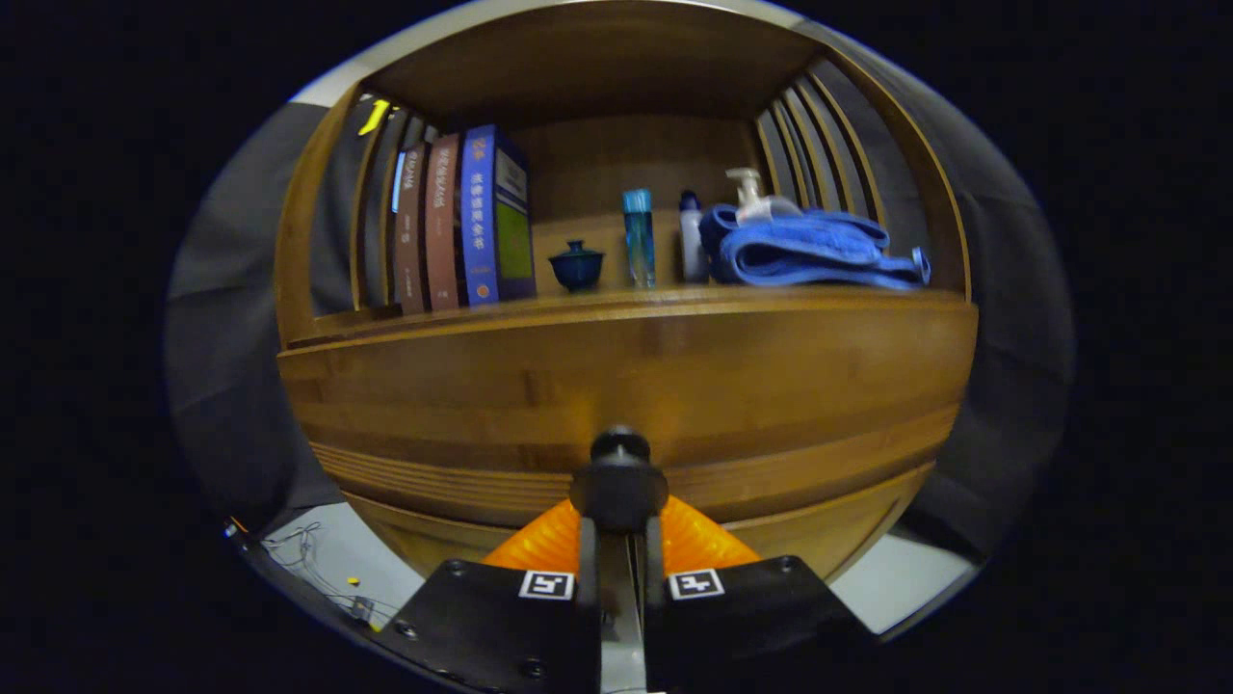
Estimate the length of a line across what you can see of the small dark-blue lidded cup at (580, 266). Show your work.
Real size: about 6.2 cm
Edge pixels: (551, 266), (601, 266)
Size in the image = 601 - 551 = 50 px
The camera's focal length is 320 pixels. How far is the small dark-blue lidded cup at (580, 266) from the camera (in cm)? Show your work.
Distance = focal length * real size / size in the image = 320 * 6.2 / 50 = 39.7 cm
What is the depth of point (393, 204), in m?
0.258
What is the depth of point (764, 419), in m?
0.143
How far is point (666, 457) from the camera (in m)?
0.148
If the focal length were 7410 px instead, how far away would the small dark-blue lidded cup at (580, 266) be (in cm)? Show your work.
Distance = focal length * real size / size in the image = 7410 * 6.2 / 50 = 918.8 cm
